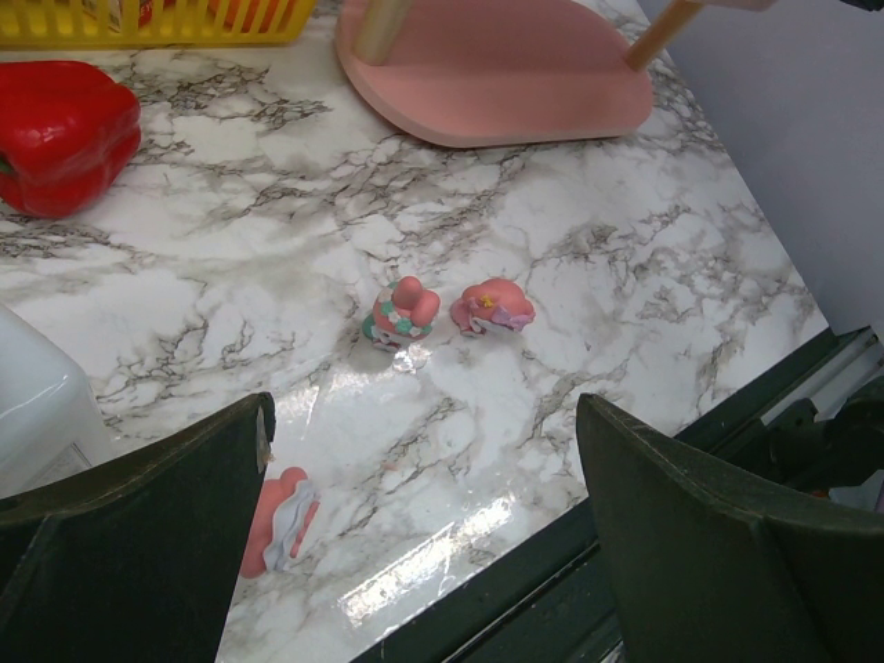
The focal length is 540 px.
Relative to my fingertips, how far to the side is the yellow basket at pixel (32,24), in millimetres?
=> left by 251
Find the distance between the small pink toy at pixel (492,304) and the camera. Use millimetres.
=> 388
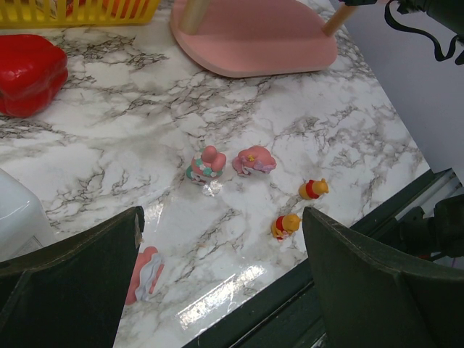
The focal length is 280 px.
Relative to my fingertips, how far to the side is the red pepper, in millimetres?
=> left by 200
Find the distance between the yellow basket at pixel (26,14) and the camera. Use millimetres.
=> 340
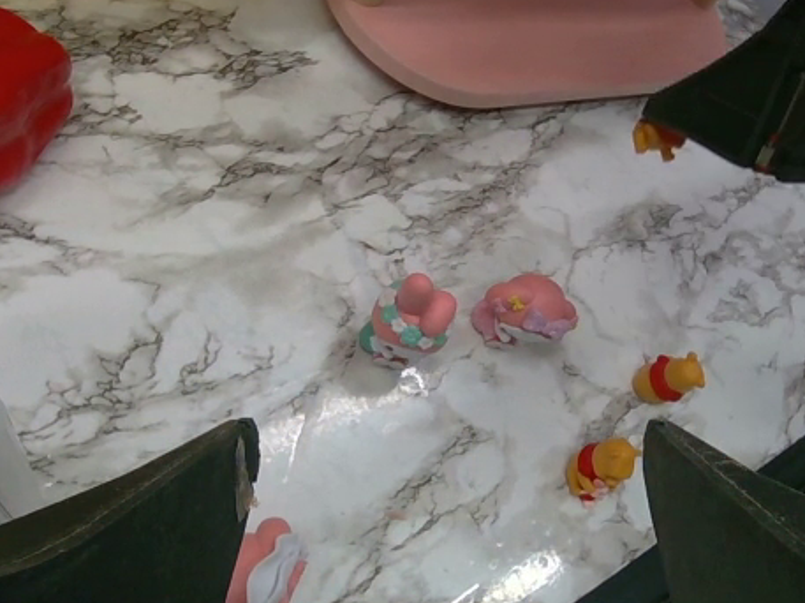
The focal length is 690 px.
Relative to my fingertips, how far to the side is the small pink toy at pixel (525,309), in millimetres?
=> right by 34
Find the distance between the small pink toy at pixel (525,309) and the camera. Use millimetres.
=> 391
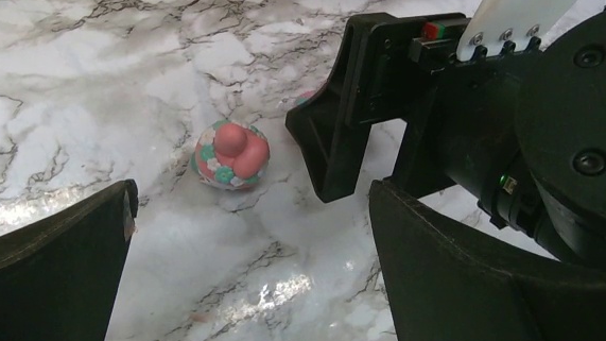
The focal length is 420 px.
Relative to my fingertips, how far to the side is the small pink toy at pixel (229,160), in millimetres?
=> left by 15
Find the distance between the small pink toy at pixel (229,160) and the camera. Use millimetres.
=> 232
